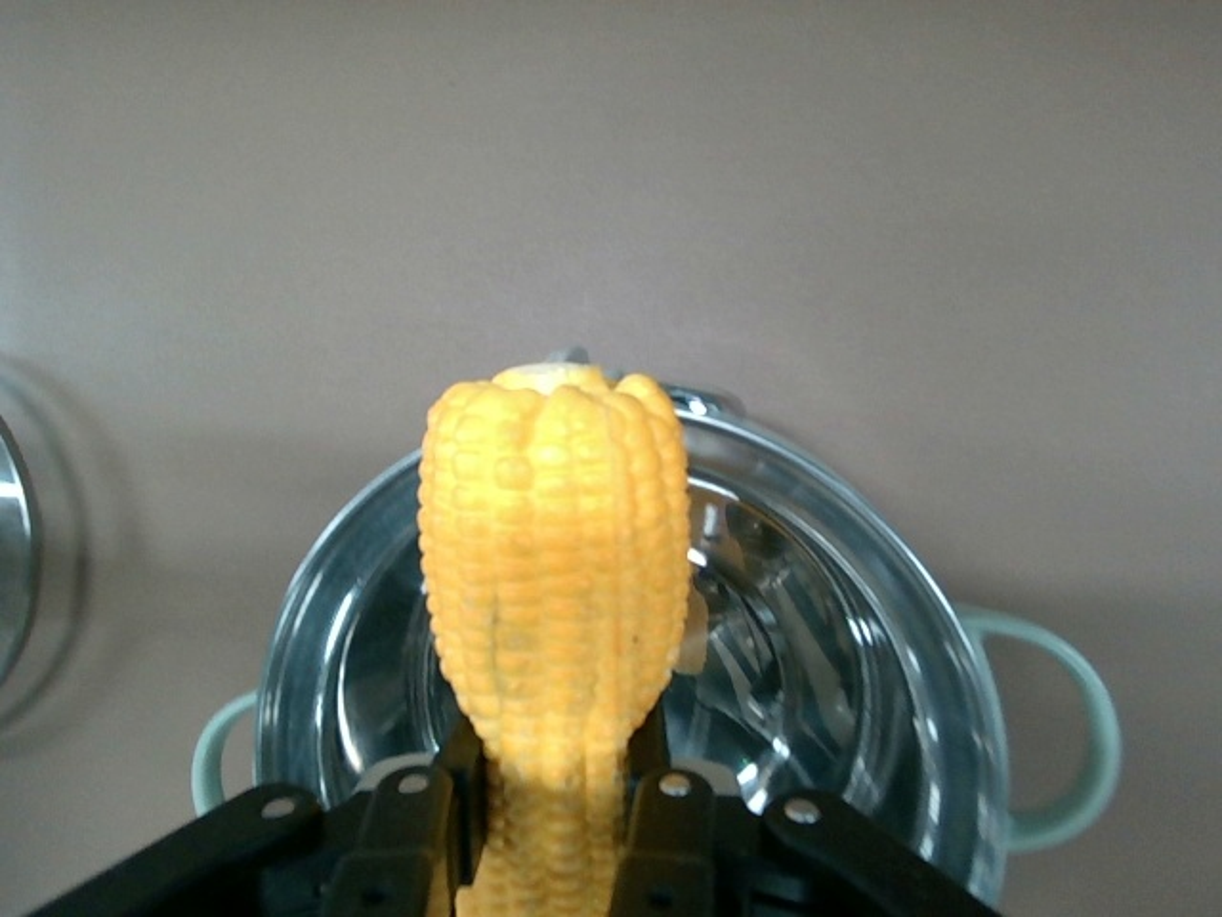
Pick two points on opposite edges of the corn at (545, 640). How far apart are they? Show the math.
True size ≈ 4.4 cm
Edges: (437, 645), (681, 636)
Size in pixels = √((681 − 437)² + (645 − 636)²) = 244 px
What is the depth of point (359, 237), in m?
0.387
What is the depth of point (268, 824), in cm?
10.4
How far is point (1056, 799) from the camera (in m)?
0.330
